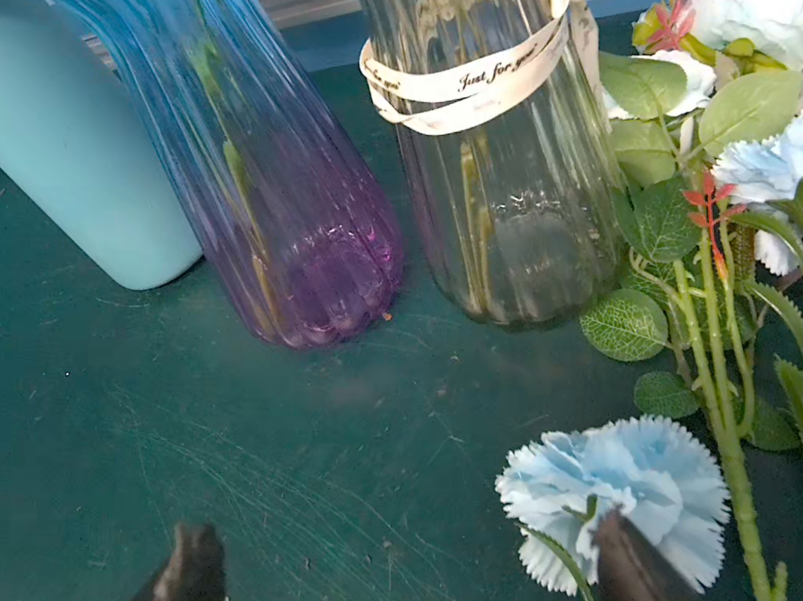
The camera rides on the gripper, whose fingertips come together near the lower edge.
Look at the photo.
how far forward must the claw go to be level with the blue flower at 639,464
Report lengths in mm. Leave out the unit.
66
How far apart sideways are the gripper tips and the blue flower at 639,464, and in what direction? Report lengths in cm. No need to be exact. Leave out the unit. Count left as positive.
-8
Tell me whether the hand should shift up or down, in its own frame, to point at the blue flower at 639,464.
down
